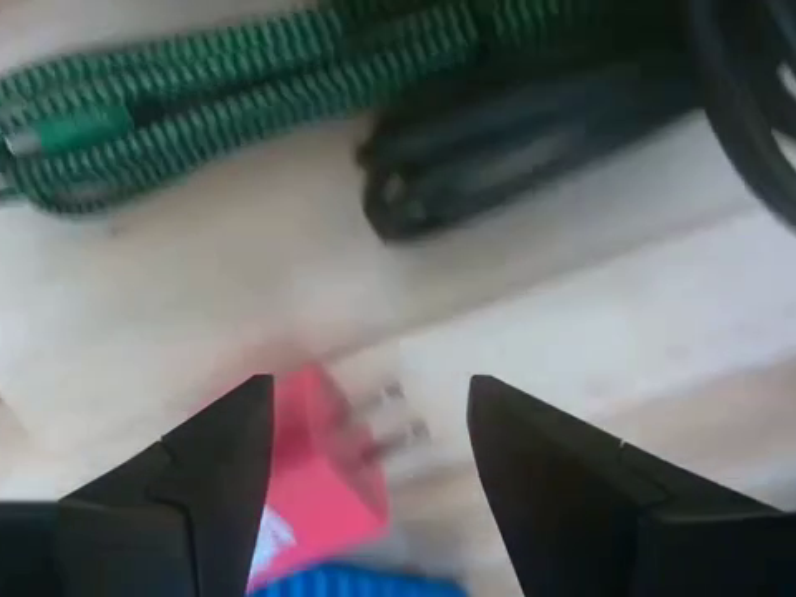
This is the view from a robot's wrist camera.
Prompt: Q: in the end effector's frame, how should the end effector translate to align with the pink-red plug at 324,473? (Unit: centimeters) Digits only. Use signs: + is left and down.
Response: +1.0, +1.4

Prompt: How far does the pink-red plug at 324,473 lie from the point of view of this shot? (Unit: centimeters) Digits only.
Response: 10.8

